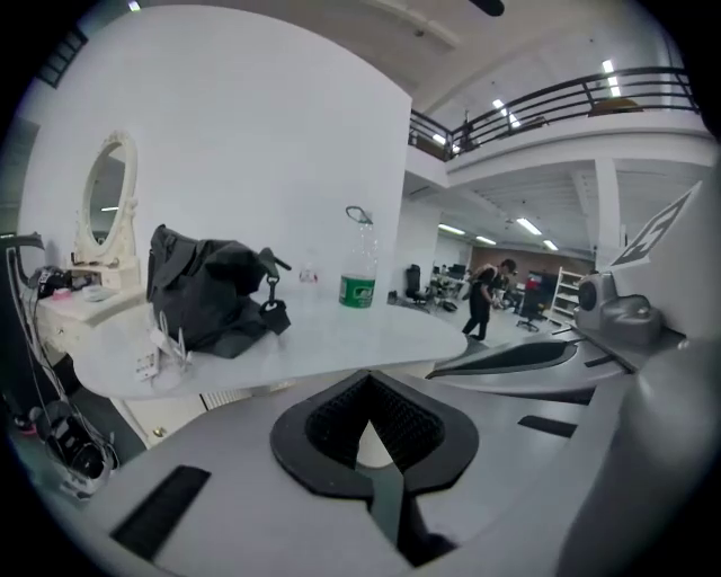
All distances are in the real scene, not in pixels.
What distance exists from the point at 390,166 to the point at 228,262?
3.036 ft

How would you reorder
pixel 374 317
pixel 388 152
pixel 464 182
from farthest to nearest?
pixel 464 182 → pixel 388 152 → pixel 374 317

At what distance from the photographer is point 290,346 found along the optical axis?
1.195 ft

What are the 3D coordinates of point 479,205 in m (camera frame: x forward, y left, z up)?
(3.350, -2.603, 1.928)

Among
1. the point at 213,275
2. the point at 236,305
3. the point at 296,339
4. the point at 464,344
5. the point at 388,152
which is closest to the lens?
the point at 213,275

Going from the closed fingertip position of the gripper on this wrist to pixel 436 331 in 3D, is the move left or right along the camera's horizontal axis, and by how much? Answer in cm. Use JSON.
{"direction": "right", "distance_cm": 22.8}

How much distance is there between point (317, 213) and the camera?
0.741m

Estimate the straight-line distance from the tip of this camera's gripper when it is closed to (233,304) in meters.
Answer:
0.301

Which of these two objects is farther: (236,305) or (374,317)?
(374,317)

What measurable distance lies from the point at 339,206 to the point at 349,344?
64.7cm

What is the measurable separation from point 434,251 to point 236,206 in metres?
4.740

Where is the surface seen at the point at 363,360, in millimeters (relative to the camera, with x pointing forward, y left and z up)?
(359, 10, -159)

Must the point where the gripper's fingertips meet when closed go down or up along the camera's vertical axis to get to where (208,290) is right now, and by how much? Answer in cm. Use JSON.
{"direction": "up", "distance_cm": 5.0}

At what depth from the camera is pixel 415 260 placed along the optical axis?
4390mm

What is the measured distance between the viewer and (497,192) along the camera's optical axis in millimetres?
2804

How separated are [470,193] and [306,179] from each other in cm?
386.3

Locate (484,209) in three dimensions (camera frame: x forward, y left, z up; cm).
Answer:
(346.0, -284.6, 192.4)

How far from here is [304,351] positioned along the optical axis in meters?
0.357

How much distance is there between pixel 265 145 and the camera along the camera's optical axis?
57.7 cm

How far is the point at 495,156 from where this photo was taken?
180.2cm

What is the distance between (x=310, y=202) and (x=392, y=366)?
749 mm

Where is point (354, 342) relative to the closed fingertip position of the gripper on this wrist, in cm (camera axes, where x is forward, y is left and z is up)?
(32.1, 4.3, -8.7)

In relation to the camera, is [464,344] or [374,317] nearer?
[464,344]

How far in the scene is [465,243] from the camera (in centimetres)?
574.6

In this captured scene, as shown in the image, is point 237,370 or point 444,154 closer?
point 237,370

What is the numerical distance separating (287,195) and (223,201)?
0.970 ft

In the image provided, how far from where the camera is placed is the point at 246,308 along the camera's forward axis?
0.301 m
